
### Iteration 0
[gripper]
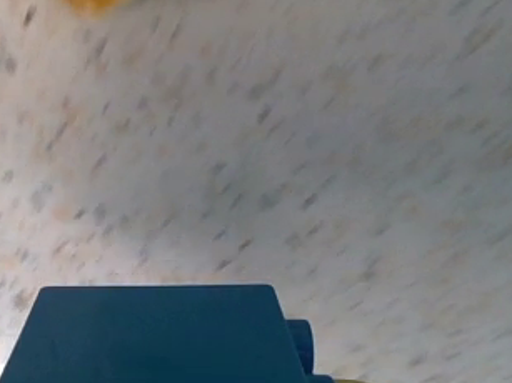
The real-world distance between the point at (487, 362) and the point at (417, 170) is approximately 54 mm.

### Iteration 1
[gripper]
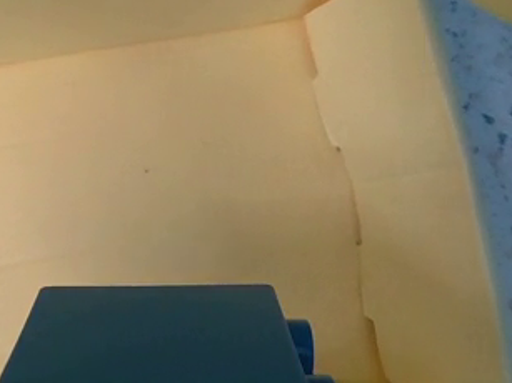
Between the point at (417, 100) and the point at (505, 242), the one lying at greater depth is the point at (505, 242).
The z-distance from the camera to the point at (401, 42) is 152 mm.
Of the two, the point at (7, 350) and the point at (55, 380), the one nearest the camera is the point at (55, 380).
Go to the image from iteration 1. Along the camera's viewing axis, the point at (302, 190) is 177 mm out.
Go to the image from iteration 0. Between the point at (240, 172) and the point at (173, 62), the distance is 31 mm.
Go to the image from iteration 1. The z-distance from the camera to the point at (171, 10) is 149 mm.
